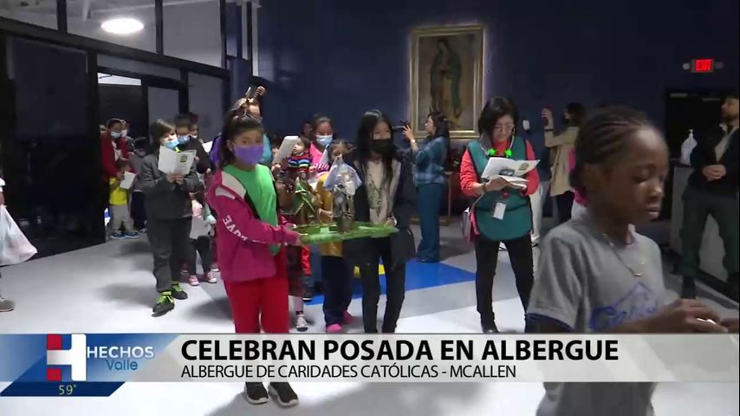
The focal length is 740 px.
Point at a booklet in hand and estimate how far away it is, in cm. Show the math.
Position in the image: (508, 168)
Edge pixels: (483, 170), (539, 162)
Size in pixels = √((539 − 483)² + (170 − 162)²) = 57 px
True size ≈ 31.2 cm
Distance from the camera = focal length × true size ÷ size in pixels = 740 × 31.2 ÷ 57 = 405.1 cm
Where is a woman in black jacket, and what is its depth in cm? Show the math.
Position in the image: (382, 209)
Edge pixels: (377, 110), (384, 332)
Size in pixels = √((384 − 377)² + (332 − 110)²) = 222 px
True size ≈ 140.4 cm
Distance from the camera = focal length × true size ÷ size in pixels = 740 × 140.4 ÷ 222 = 468.0 cm
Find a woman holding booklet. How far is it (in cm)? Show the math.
Position in the image: (500, 203)
Edge pixels: (496, 331), (498, 97)
Size in pixels = √((498 − 496)² + (331 − 97)²) = 234 px
True size ≈ 133.0 cm
Distance from the camera = focal length × true size ÷ size in pixels = 740 × 133.0 ÷ 234 = 420.6 cm
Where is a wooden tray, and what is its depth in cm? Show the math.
Position in the image: (338, 237)
Edge pixels: (297, 231), (398, 230)
Size in pixels = √((398 − 297)² + (231 − 230)²) = 101 px
True size ≈ 62.1 cm
Distance from the camera = focal length × true size ÷ size in pixels = 740 × 62.1 ÷ 101 = 455.0 cm
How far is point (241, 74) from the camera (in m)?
4.239
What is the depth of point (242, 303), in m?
4.666
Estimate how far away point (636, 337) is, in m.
3.616
